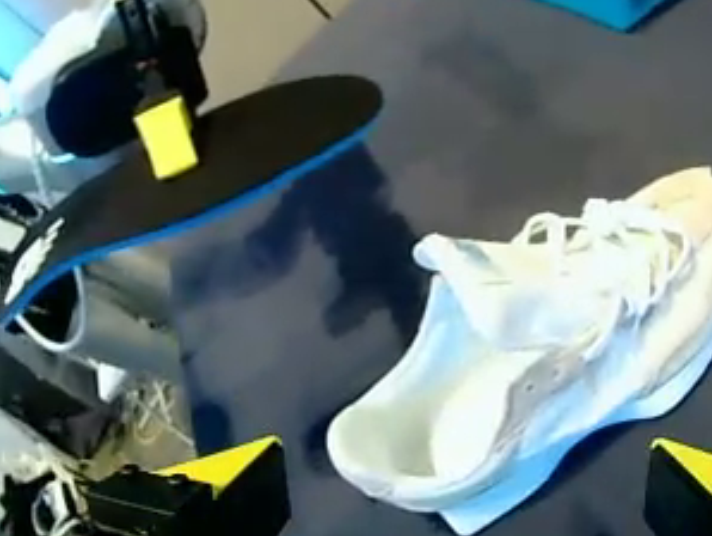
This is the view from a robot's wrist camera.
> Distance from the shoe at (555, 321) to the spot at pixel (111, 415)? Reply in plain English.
It's about 2.830 meters.
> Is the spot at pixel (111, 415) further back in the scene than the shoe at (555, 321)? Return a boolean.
True
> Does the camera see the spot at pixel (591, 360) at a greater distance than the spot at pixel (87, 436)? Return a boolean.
False
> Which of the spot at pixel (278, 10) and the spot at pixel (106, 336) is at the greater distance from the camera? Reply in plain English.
Looks like the spot at pixel (278, 10).
